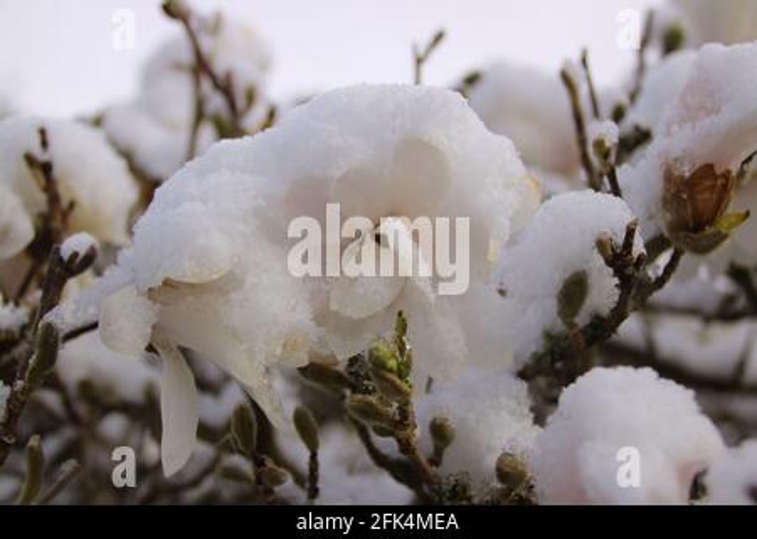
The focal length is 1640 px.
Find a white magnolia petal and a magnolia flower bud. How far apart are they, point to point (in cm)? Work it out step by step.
White magnolia petal: pixel (177, 408), depth: about 55.7 cm
Magnolia flower bud: pixel (697, 208), depth: about 59.6 cm
Difference across the image: about 19.7 cm
Depth difference = 59.6 - 55.7 = 3.9 cm
Distance = sqrt(difference across the image^2 + depth difference^2) = sqrt(19.7^2 + 3.9^2) = 20.1 cm
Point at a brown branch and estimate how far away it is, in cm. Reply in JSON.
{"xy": [581, 128], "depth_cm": 74.6}
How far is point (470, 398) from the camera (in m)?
0.632
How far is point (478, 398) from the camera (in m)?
0.630
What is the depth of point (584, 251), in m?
0.611
